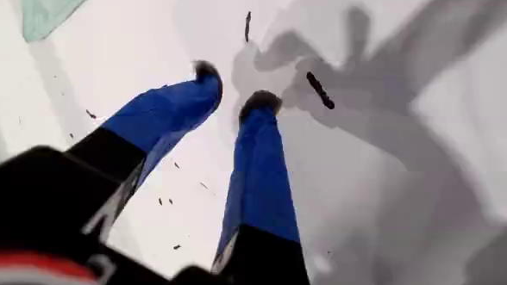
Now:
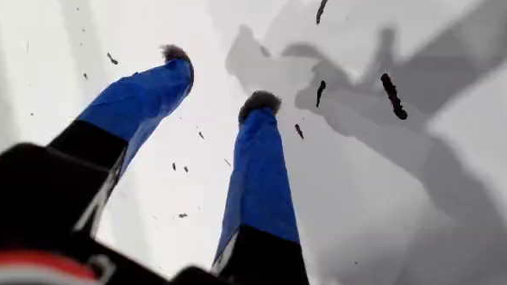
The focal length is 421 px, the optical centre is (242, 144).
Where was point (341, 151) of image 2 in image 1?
[294, 150]
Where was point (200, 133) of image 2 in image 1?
[177, 165]
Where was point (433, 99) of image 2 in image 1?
[352, 86]
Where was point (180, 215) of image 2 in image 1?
[174, 247]
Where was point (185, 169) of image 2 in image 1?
[170, 201]
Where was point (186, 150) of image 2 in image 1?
[170, 184]
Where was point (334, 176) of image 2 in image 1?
[294, 175]
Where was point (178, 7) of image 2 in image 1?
[143, 59]
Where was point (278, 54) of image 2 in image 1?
[226, 79]
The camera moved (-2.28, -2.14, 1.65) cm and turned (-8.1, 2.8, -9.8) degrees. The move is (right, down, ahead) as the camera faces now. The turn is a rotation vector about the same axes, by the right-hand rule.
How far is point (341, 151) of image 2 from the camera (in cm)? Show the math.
Same point in image 1: (294, 150)
Lens distortion: small
With the camera's turn undone = (294, 150) rotated by (8.1, -2.8, 9.8) degrees = (277, 98)
Shift in x = 277 - 341 = -64 px
Pixels from centre = 277 - 242 = 35 px
Depth = (focal length · move right - pixels from centre · move ahead) / shift = (421 · (-2.28) - 35 · 1.65) / (-64) = (-959.88 - 57.75) / (-64) = -1017.63 / (-64) = 15.9 cm
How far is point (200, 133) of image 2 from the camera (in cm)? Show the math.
Same point in image 1: (177, 165)
Lens distortion: small
With the camera's turn undone = (177, 165) rotated by (8.1, -2.8, 9.8) degrees = (158, 92)
Shift in x = 158 - 200 = -42 px
Pixels from centre = 158 - 242 = -84 px
Depth = (focal length · move right - pixels from centre · move ahead) / shift = (421 · (-2.28) - (-84) · 1.65) / (-42) = (-959.88 - (-138.6)) / (-42) = -821.28 / (-42) = 19.6 cm
